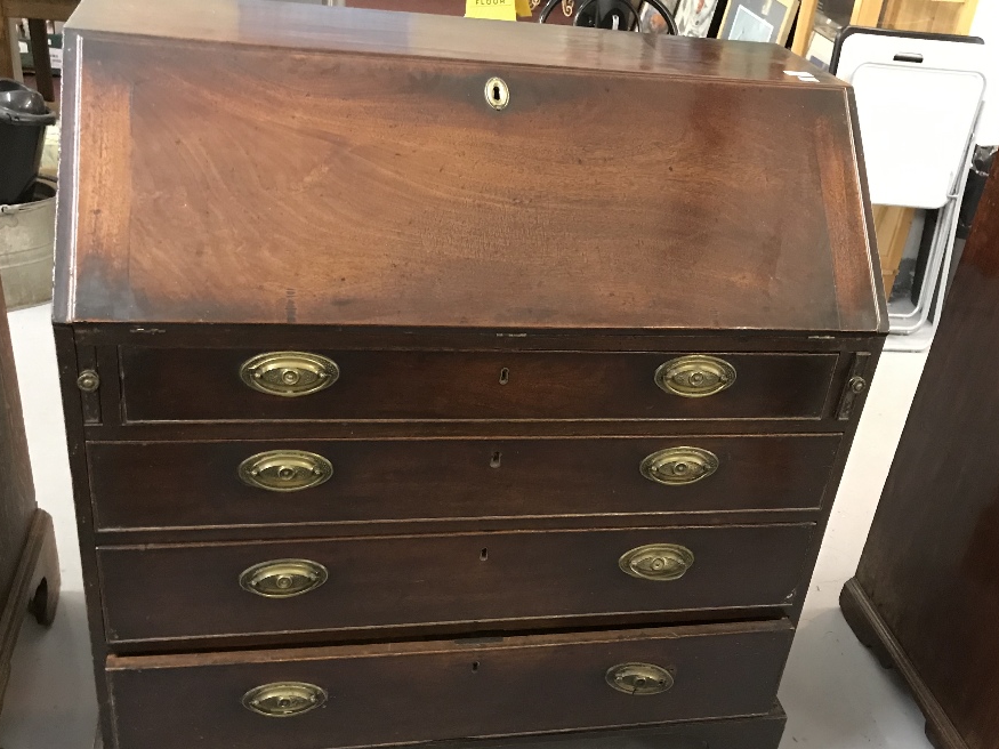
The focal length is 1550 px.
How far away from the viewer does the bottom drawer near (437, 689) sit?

Somewhere near 1.95 metres.

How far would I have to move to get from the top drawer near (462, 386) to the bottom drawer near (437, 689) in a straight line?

About 0.44 metres apart.

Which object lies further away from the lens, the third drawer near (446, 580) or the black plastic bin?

That's the black plastic bin.

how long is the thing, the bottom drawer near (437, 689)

About 0.84 metres.

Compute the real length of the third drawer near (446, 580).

Around 0.85 metres, longest side.

